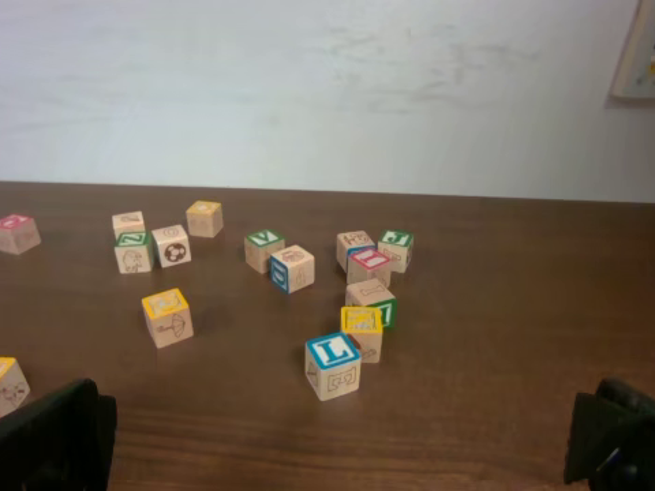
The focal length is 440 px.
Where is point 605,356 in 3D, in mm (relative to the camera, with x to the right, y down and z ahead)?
(221, 89, 354)

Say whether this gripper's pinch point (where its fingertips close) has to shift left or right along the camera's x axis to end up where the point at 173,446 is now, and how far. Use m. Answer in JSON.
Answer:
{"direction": "left", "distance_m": 0.094}

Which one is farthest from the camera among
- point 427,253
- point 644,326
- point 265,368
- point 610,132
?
point 610,132

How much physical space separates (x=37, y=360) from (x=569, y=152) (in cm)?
63.9

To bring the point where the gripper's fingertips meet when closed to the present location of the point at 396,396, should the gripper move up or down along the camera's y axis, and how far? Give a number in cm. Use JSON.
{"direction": "down", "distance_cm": 7.2}

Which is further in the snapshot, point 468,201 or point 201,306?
point 468,201

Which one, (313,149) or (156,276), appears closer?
(156,276)

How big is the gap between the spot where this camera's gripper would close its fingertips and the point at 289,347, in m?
0.27

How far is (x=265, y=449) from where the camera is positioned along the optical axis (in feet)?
0.90

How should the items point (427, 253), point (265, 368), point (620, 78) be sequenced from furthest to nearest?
point (620, 78) > point (427, 253) > point (265, 368)

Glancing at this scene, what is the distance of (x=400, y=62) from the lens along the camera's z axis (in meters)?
0.54

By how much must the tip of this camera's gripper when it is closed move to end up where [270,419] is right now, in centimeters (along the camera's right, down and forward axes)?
(-3.6, 8.1, 19.9)

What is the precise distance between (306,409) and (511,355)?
0.17m

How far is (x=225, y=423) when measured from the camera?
29.1cm

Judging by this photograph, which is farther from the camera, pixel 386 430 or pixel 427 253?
pixel 427 253

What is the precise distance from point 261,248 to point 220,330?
0.321 feet

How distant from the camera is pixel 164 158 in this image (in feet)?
2.01

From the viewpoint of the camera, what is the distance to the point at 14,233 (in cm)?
45.6

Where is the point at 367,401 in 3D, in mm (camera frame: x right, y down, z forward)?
(28, 109, 310)

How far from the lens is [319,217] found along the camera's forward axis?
55.8cm

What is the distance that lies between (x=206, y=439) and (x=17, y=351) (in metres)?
0.18

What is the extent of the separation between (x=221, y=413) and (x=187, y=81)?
1.419 feet

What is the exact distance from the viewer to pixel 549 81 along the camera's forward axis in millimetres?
550

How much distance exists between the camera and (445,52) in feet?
1.76

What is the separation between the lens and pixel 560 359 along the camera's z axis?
0.35 meters

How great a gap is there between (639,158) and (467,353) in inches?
17.18

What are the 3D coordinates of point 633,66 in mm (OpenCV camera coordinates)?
(367, -215, 532)
